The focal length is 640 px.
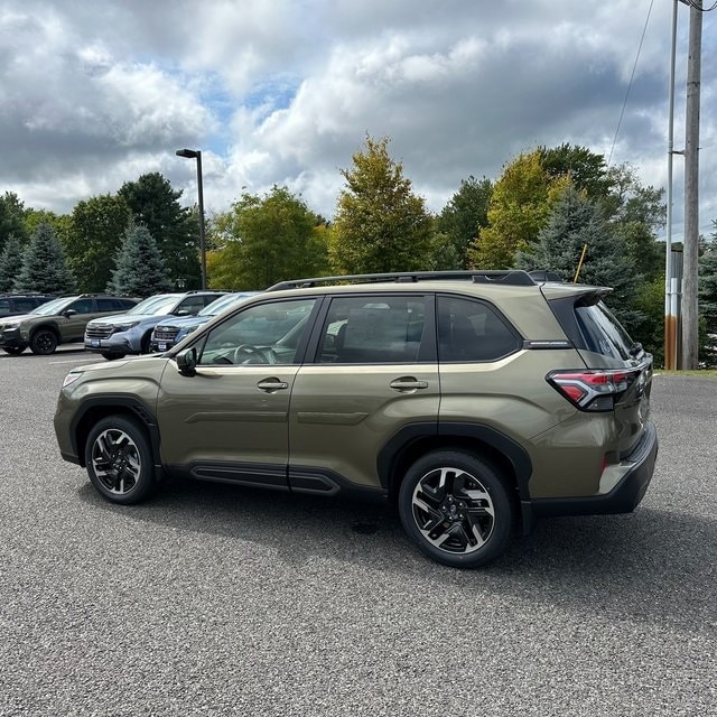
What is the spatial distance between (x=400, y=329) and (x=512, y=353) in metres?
0.70

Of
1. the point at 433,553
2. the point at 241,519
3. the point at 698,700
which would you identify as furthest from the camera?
the point at 241,519

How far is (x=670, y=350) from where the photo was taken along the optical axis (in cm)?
1410

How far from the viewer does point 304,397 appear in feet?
12.9

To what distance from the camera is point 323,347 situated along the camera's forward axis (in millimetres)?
4043

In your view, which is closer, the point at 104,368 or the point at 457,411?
the point at 457,411

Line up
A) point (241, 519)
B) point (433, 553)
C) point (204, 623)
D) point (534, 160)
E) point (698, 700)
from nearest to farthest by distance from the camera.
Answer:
point (698, 700)
point (204, 623)
point (433, 553)
point (241, 519)
point (534, 160)

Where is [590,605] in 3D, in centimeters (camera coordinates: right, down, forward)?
(118, 125, 323)

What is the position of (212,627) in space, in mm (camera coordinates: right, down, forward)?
(-694, 1279, 3027)

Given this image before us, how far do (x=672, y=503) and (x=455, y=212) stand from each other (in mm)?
63656

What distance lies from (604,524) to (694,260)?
1113 cm

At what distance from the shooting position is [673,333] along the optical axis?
14.0 meters

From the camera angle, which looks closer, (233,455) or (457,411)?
(457,411)

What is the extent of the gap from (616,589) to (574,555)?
451mm

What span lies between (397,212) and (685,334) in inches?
606

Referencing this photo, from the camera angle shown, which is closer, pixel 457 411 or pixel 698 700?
pixel 698 700

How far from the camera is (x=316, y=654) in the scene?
9.19 feet

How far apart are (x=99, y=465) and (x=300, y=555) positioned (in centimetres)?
191

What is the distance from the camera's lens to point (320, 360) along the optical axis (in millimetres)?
4020

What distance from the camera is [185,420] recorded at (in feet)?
14.3

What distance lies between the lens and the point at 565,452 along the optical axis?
334cm

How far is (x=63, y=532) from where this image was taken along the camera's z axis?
4.26m

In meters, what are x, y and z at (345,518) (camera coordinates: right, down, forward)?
(-0.09, 1.12, 4.47)
